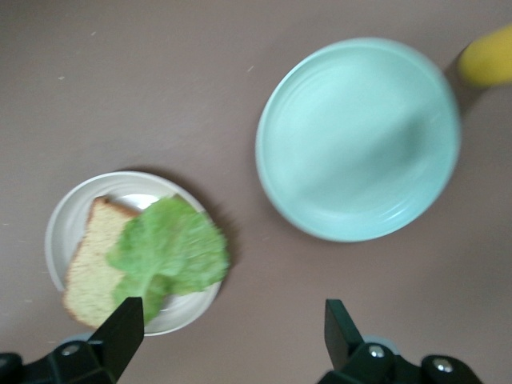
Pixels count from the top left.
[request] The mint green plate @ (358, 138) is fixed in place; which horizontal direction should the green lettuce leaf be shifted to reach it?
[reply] Right
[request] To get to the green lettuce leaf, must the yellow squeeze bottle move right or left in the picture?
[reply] Left
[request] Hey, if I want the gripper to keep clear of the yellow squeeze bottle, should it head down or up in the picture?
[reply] Down
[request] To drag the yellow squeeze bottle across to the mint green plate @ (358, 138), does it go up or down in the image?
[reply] Down
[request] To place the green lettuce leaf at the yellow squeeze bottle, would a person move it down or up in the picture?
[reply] Up
